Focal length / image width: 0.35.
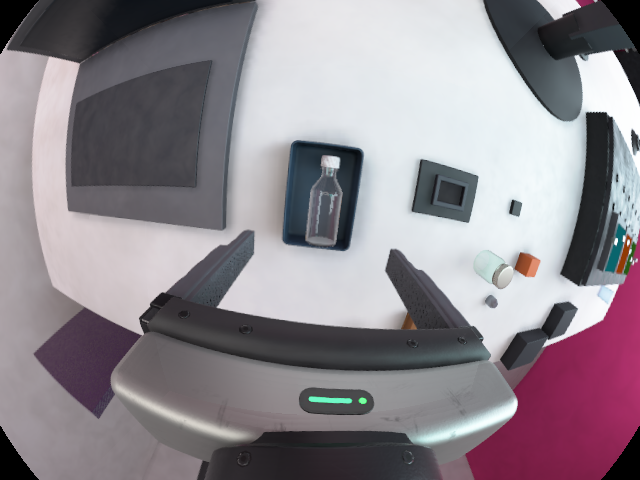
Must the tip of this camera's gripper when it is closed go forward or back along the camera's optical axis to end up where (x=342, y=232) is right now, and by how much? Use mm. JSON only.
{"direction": "forward", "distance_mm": 153}

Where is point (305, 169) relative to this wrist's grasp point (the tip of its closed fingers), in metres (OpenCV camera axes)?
(-0.024, -0.119, 0.121)

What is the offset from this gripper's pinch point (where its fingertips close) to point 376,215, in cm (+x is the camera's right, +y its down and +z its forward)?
(9.0, -5.1, 14.7)

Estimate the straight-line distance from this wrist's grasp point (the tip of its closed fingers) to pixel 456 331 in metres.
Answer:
0.146

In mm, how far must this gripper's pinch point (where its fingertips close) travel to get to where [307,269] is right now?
184

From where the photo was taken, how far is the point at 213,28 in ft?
0.745

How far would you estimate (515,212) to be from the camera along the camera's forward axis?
0.338m

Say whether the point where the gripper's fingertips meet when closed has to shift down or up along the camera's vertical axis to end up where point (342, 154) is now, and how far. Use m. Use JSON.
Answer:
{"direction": "up", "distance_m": 0.141}

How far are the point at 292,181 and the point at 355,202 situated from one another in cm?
10.2

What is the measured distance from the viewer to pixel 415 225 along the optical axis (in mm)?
360

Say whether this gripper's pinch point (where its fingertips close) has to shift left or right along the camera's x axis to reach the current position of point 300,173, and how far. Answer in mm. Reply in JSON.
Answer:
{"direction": "left", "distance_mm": 32}

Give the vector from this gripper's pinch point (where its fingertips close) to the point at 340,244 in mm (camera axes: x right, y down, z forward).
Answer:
(30, -4, 138)

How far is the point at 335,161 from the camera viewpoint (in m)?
0.293

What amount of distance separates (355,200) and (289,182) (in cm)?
9.5

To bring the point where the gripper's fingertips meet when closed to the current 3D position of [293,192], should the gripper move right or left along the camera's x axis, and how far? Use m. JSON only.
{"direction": "left", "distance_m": 0.043}

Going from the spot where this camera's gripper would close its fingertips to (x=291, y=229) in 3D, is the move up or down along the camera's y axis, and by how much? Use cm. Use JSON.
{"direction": "up", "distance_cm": 2.8}

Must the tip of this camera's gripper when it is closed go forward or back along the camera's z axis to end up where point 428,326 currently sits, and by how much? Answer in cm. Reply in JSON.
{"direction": "back", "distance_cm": 9.3}

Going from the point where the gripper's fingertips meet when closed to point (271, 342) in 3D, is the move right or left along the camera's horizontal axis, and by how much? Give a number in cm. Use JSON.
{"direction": "left", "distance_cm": 1.7}

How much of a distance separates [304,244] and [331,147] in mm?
147

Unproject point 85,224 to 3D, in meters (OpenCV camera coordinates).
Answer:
(-0.625, -0.041, 0.356)
